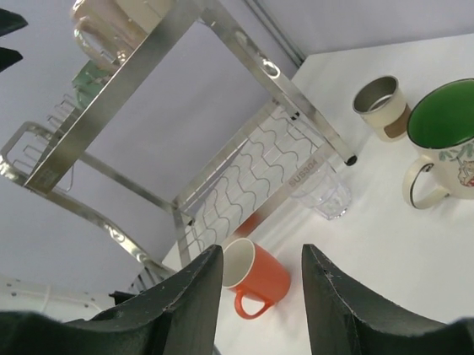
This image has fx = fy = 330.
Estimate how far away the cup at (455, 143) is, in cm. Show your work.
Physical span ≈ 14.5 cm
Opposite edges: (445, 84), (466, 198)
Span in pixels = √((466 - 445)² + (198 - 84)²) = 116 px
Distance = focal length × physical span / span in pixels = 330 × 14.5 / 116 = 41.2 cm
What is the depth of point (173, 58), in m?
0.804
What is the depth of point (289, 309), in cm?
51.8
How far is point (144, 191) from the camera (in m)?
0.774
